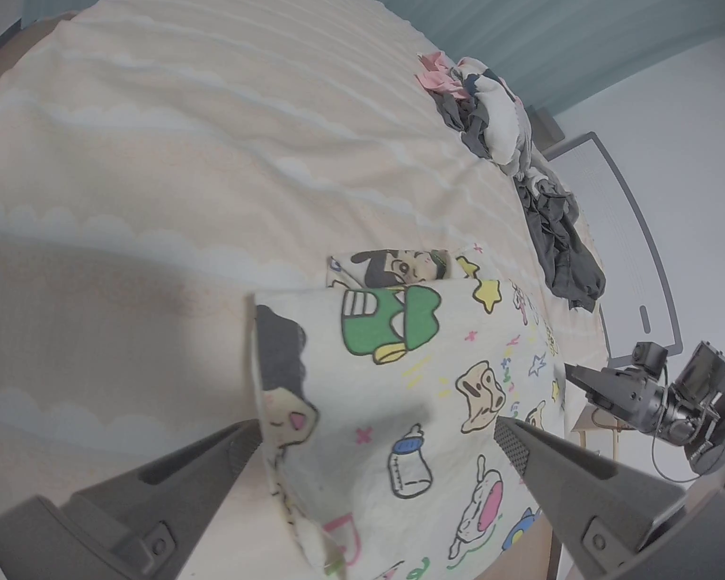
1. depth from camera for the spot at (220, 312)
10.0 cm
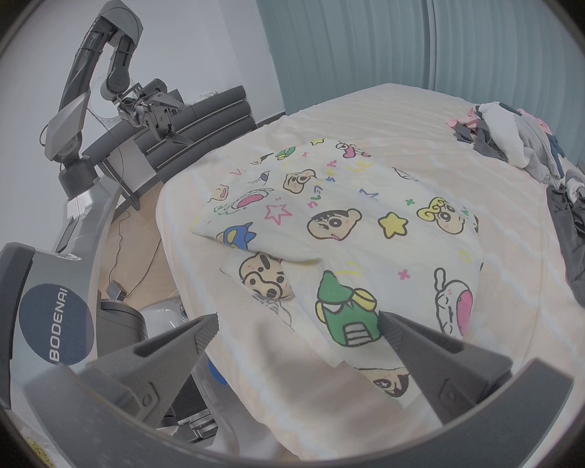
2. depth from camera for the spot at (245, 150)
38.7 cm
